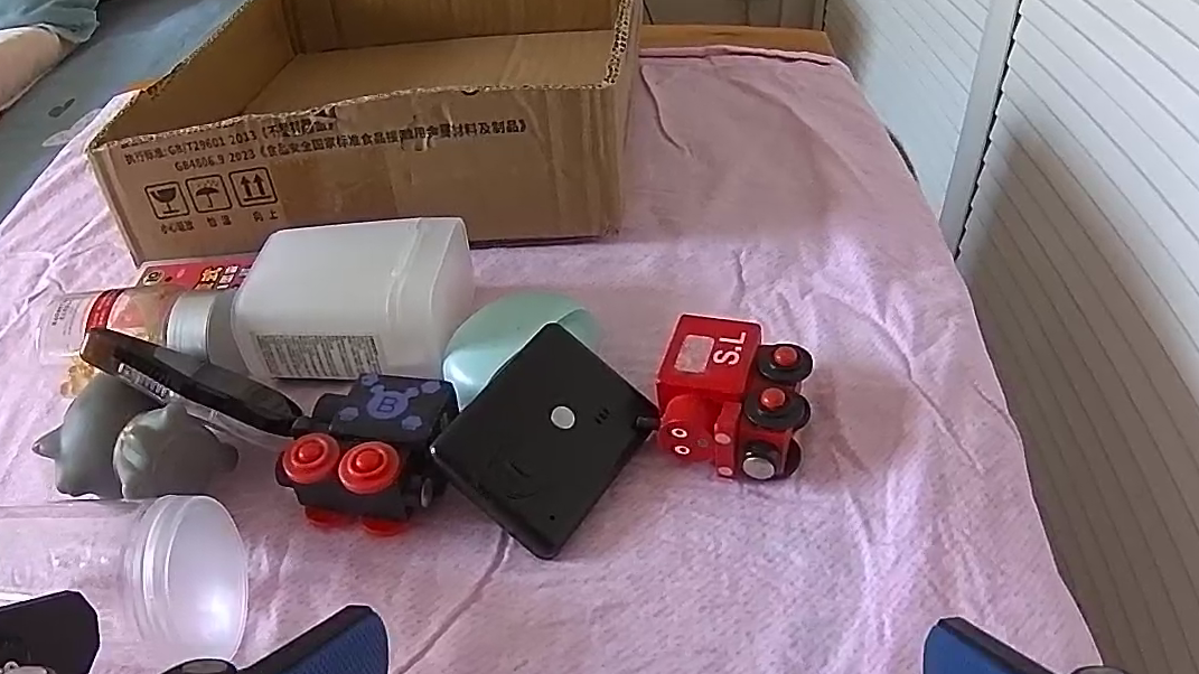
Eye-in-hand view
The vector from the cardboard box at (x=409, y=115) to the white bottle at (x=335, y=302) has a length of 8.6 centimetres.
To grasp the red toy train at (x=732, y=403), the gripper must open about 5.0 centimetres.
The picture puts the red toy train at (x=732, y=403) at a depth of 26.5 centimetres.
